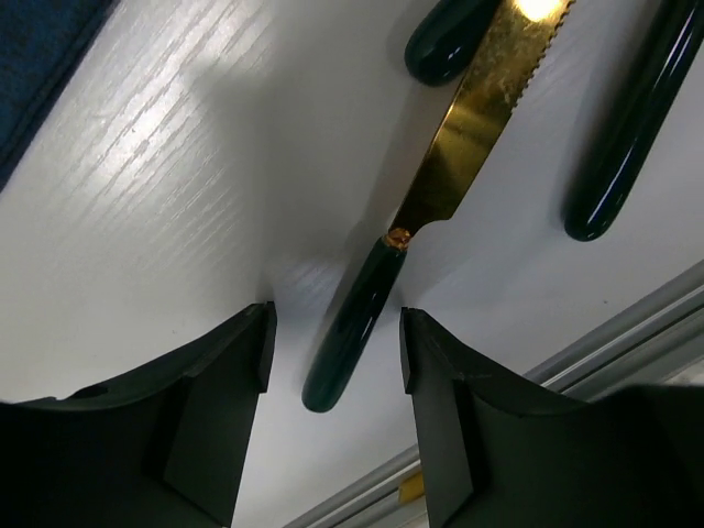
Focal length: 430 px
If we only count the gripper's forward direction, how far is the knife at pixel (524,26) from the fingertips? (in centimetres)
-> 2.1 centimeters.
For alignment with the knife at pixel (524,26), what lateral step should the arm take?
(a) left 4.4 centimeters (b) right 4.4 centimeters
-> b
